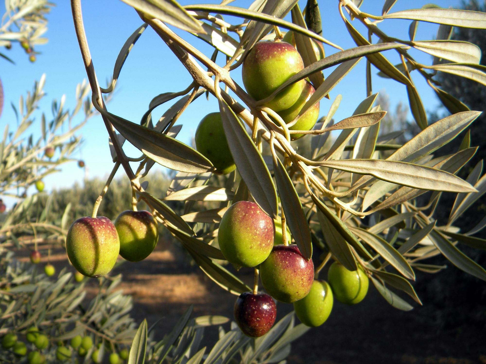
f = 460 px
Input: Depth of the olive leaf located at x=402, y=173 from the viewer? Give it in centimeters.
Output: I'd say 13.1 cm.
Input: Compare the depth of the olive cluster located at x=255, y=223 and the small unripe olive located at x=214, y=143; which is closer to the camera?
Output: The closer one is the olive cluster.
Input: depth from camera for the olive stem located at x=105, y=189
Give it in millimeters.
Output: 148 mm.
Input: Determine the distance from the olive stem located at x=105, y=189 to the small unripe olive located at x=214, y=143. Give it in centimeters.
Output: That's roughly 4.3 cm.
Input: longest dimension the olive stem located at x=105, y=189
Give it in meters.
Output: My estimate is 0.020 m.
